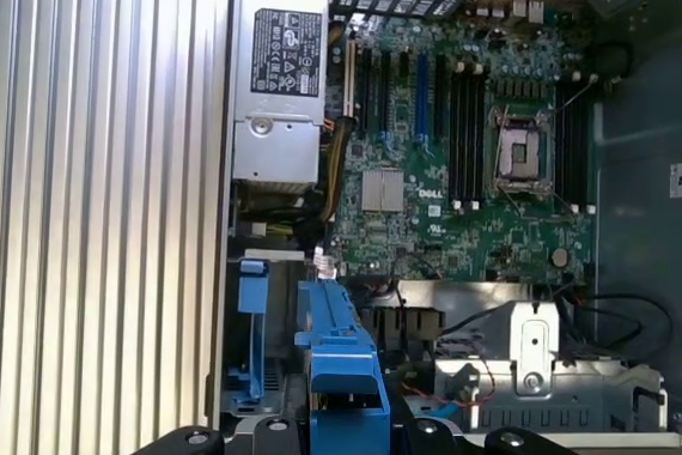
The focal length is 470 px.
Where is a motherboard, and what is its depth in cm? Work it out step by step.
Pixel: (467, 180)
Edge pixels: (461, 18), (461, 280)
Size in pixels = 280 - 18 = 262 px
Real size ≈ 29.1 cm
Depth = focal length * real size / size in pixels = 470 * 29.1 / 262 = 52.2 cm
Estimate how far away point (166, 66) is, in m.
0.513
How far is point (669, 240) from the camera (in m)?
0.429
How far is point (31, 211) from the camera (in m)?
0.492
